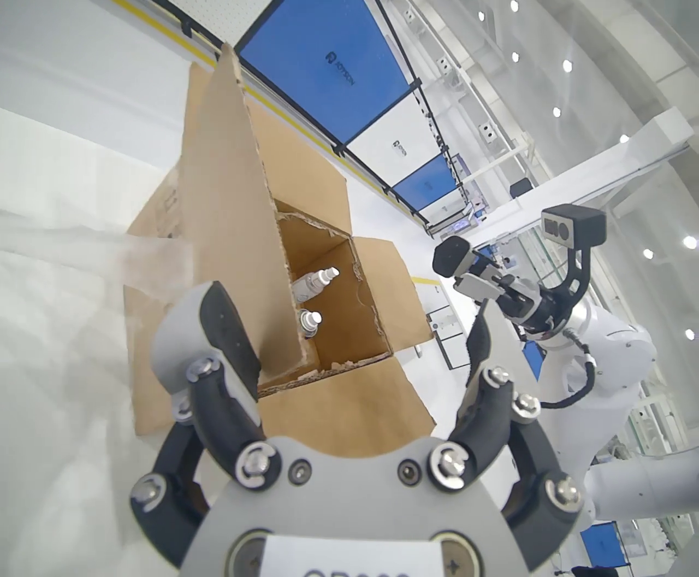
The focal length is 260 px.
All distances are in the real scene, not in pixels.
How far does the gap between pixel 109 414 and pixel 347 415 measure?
236 mm

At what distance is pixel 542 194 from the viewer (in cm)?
461.8

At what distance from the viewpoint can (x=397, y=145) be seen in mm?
3274

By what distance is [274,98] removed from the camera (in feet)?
7.201

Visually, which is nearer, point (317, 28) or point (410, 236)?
point (317, 28)

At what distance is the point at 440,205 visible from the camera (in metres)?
4.930

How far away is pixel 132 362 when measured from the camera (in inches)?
10.42

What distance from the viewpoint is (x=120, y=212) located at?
325 mm

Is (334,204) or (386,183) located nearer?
(334,204)

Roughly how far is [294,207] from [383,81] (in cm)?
277.0

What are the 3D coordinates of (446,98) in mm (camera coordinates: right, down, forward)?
(1822, -3871, 5160)

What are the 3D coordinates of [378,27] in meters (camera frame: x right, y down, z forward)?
(0.165, -2.066, 1.946)

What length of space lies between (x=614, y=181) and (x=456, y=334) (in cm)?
395.6

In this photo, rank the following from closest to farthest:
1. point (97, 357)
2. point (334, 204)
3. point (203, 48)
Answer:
1. point (97, 357)
2. point (334, 204)
3. point (203, 48)

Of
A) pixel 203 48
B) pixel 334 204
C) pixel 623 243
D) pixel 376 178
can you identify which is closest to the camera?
pixel 334 204

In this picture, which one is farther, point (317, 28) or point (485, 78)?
point (485, 78)

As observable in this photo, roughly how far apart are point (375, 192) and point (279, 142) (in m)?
3.539

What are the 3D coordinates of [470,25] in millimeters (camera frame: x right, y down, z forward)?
(2458, -5717, 5223)

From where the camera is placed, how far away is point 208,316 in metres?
0.091

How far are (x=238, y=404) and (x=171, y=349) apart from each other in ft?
0.094

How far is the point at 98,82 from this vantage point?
98.4 cm

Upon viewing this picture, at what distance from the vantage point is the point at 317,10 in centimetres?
171.7

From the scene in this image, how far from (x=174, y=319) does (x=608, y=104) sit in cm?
647.6
